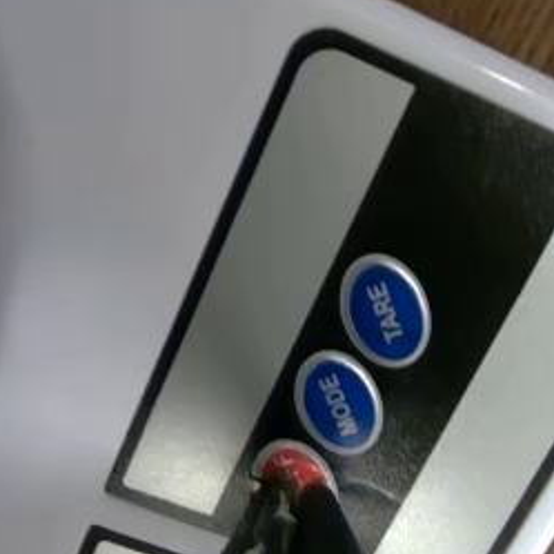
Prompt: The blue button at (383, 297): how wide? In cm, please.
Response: 1.1 centimetres

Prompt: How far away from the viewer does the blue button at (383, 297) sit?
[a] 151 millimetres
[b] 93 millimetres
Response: b

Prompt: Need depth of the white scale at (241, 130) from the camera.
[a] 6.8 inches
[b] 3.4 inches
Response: b

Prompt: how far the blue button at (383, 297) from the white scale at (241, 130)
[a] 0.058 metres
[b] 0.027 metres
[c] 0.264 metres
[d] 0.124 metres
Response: b

